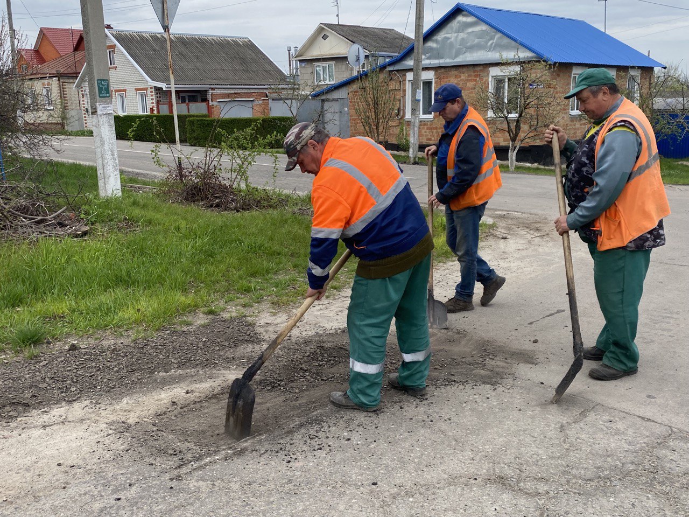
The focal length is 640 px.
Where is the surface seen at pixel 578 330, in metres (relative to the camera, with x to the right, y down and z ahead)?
(1.49, 0.46, 4.06)

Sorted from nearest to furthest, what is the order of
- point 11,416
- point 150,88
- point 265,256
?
1. point 11,416
2. point 265,256
3. point 150,88

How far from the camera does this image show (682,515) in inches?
108

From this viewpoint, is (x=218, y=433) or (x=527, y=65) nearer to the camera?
(x=218, y=433)

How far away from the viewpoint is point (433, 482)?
3.01m

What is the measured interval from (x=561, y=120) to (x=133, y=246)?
1671cm

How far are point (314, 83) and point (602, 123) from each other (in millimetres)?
37184

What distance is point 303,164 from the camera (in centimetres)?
359

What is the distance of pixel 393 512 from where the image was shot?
2.77 metres

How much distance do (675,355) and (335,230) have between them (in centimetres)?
275

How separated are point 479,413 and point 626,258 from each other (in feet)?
4.39

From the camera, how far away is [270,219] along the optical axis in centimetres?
835

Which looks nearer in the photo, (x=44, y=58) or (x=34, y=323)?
(x=34, y=323)

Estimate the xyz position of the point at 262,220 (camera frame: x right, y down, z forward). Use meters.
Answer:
(-1.06, -0.49, 8.24)

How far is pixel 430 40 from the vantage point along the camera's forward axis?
71.5 feet

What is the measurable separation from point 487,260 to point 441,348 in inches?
114

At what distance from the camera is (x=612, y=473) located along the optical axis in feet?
10.1

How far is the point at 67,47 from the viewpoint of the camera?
5212 cm

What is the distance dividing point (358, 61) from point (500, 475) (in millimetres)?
20946

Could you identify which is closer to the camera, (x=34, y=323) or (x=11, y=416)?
(x=11, y=416)

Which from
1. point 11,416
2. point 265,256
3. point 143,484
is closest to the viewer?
point 143,484

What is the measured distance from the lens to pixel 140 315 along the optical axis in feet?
17.2

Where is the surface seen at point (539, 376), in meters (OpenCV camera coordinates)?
(1.29, 0.78, 4.24)
